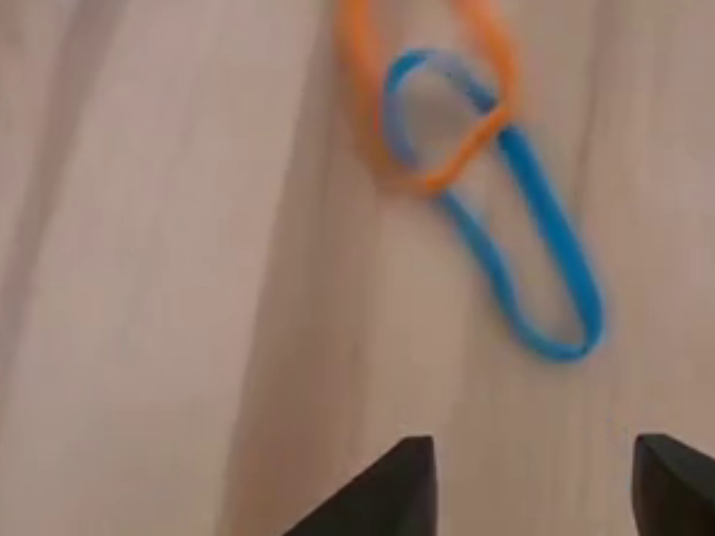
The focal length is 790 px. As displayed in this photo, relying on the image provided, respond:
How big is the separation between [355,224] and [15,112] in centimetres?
6.8

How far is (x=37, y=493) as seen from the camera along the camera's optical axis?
0.148 meters

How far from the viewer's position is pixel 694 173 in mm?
204

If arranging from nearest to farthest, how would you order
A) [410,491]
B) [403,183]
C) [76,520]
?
[410,491], [76,520], [403,183]

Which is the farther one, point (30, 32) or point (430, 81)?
point (430, 81)

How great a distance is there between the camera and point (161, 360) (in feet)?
0.520

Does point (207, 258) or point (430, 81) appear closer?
point (207, 258)

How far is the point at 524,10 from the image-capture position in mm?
199

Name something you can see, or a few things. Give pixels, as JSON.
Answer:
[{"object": "orange band", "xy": [432, 44]}, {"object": "blue band", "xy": [522, 251]}]

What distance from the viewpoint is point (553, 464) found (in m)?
0.177

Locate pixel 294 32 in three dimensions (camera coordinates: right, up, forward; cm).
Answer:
(-1.3, 5.1, 18.1)

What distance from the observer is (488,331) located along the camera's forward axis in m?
0.179

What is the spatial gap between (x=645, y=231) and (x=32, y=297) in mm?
141

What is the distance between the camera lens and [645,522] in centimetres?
9.0

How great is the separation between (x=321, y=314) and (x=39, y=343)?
0.054 m

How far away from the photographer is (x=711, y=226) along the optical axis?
0.666 ft

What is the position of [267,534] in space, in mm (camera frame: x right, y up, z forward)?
(-18, -54, 157)
